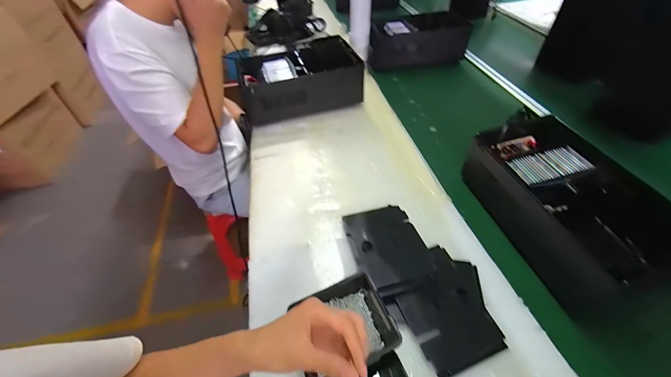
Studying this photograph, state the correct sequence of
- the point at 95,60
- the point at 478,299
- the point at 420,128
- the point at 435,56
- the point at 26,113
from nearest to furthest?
the point at 478,299
the point at 95,60
the point at 420,128
the point at 435,56
the point at 26,113

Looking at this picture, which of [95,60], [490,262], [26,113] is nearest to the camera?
[490,262]

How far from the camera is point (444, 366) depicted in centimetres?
43.4

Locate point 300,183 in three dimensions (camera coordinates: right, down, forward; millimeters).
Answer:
(-87, -13, 732)

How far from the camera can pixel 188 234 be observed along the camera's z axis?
188.6cm

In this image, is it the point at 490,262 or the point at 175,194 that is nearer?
the point at 490,262

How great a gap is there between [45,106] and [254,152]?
1749mm

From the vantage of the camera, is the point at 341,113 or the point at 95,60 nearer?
the point at 95,60

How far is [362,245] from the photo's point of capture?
55.2 centimetres

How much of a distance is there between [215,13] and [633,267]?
944 mm

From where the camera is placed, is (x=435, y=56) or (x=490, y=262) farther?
(x=435, y=56)

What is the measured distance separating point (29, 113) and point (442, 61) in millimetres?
2236

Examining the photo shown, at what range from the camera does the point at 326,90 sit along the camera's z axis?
88.6 centimetres

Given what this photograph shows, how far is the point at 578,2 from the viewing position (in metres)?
1.00

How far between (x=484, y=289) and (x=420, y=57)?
920mm

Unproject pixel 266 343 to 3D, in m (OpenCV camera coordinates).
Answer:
(-0.072, 0.162, 0.309)

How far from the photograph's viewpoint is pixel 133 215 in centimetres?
181.1

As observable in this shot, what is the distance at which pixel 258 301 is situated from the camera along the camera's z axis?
51.6 cm

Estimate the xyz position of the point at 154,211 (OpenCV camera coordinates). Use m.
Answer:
(-1.122, 0.141, 1.836)

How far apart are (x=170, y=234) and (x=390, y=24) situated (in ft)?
5.59

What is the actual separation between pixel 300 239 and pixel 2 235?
1983mm

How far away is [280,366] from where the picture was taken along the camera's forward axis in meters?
0.30

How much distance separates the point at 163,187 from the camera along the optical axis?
5.849ft
